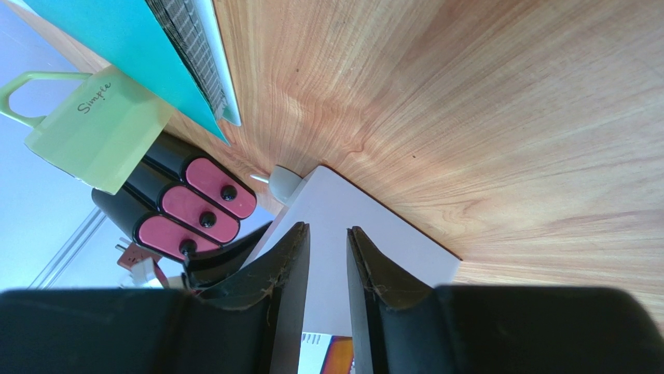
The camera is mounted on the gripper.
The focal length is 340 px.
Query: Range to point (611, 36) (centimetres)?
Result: 6.9 centimetres
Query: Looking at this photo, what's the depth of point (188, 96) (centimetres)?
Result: 21.1 centimetres
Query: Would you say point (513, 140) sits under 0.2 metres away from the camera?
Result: Yes
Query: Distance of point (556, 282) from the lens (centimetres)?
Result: 20.2 centimetres
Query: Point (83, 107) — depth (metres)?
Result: 0.286 metres
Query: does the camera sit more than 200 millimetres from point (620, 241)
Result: No
